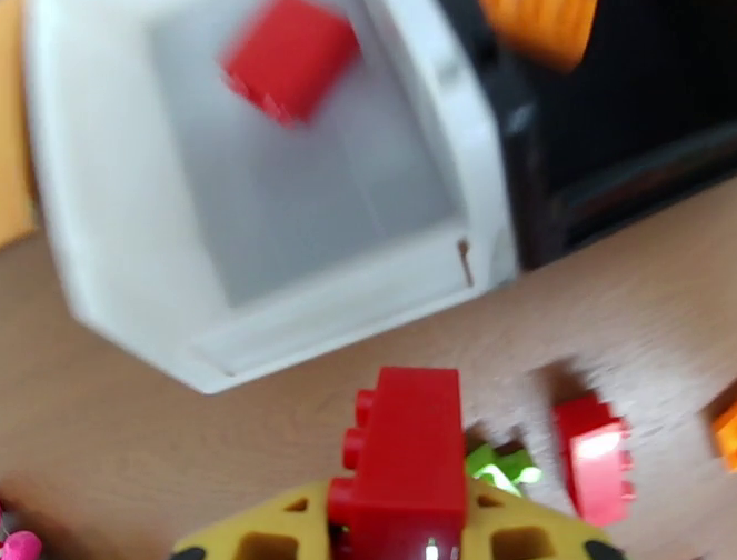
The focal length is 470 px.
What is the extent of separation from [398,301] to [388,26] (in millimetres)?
83

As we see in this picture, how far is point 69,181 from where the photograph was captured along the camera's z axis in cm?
11.4

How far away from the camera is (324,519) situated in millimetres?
71

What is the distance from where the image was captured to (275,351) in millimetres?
154

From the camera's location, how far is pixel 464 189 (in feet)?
0.371

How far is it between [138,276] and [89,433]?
5.57 inches

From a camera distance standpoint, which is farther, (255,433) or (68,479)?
(68,479)

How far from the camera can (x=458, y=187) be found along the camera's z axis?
0.126m

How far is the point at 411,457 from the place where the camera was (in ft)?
0.254

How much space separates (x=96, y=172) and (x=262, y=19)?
0.078m

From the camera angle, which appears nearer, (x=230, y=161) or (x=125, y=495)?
(x=230, y=161)

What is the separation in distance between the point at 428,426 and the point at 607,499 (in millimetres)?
118

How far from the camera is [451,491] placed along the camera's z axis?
0.223ft

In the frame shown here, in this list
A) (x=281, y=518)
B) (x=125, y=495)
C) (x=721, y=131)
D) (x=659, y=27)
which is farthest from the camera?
(x=125, y=495)

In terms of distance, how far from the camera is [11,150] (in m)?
0.188

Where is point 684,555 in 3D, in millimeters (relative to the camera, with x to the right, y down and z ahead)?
(177, 157, 177)

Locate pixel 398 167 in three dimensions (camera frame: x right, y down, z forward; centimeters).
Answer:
(1.1, -4.3, 17.5)

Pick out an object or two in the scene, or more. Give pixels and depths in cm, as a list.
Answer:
- red lego [409,475]: 7.3 cm
